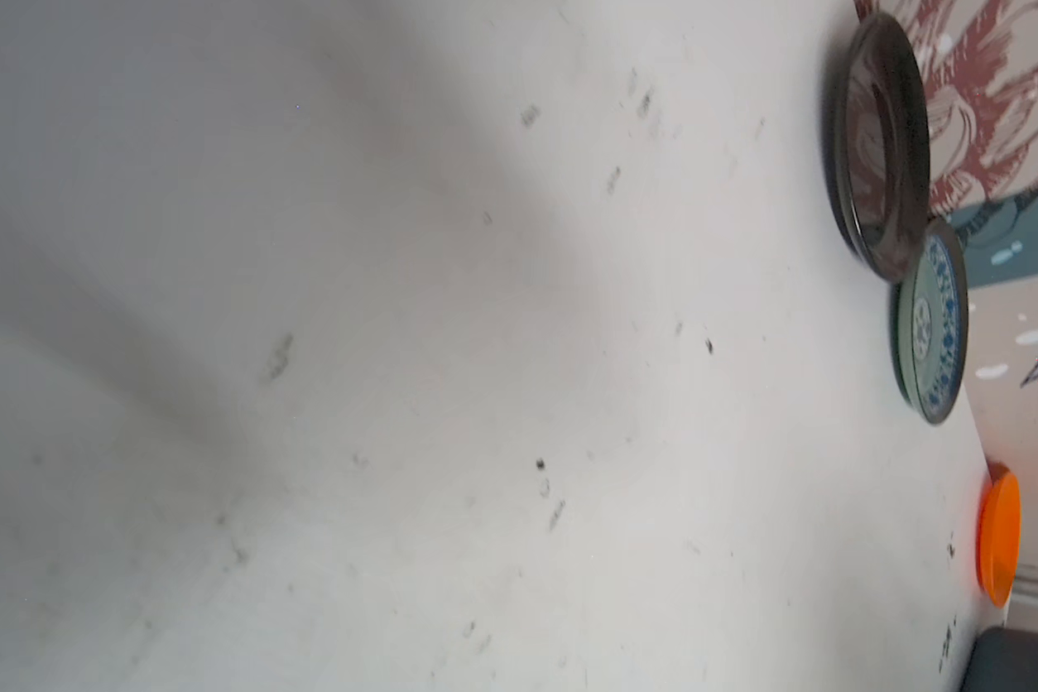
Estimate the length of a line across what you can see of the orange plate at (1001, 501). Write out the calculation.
True size ≈ 15.5 cm
Edges: (994, 604), (1003, 466)
Apparent size = sqrt((1003 - 994)^2 + (604 - 466)^2) = 138 px
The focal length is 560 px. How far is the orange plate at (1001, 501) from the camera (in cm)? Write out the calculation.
Distance = focal length * true size / apparent size = 560 * 15.5 / 138 = 62.9 cm
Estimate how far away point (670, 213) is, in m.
0.231
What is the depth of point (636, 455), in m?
0.224
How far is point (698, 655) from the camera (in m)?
0.260
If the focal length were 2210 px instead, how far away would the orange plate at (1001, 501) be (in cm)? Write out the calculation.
Distance = focal length * true size / apparent size = 2210 * 15.5 / 138 = 248.2 cm
